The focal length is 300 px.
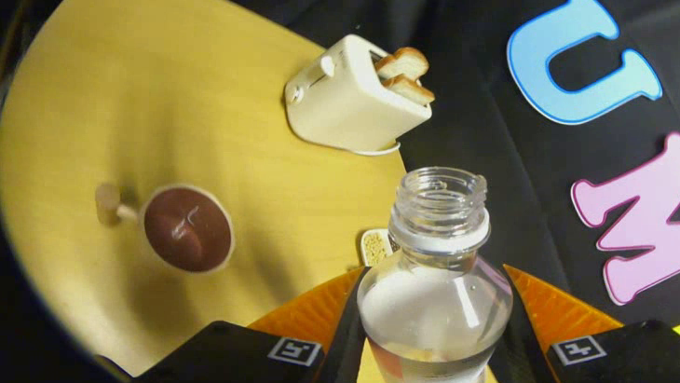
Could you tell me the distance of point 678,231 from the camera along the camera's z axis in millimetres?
311

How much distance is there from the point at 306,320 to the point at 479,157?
24.49 inches

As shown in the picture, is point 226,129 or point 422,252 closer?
point 422,252

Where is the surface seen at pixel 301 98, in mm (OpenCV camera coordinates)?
(-70, -168, 478)

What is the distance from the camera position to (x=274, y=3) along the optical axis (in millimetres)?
806

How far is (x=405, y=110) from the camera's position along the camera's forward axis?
0.480m

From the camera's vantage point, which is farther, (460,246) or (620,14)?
(620,14)

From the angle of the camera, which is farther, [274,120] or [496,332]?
[274,120]

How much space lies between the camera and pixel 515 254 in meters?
0.565

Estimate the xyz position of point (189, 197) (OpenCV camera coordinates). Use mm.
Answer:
(-124, 10, 227)

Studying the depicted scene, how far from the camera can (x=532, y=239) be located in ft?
1.769

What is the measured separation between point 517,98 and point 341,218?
0.473 meters

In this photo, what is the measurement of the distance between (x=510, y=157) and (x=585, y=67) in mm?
294

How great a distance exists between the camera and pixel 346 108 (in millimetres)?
446

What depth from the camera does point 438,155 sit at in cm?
69.2

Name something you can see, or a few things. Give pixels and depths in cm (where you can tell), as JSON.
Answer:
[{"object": "bottle", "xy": [435, 320], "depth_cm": 9.6}, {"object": "cup", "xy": [188, 228]}, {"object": "toaster", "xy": [354, 96], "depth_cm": 42.4}]

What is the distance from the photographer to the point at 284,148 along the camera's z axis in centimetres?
48.8

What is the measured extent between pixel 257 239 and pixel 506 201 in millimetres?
498
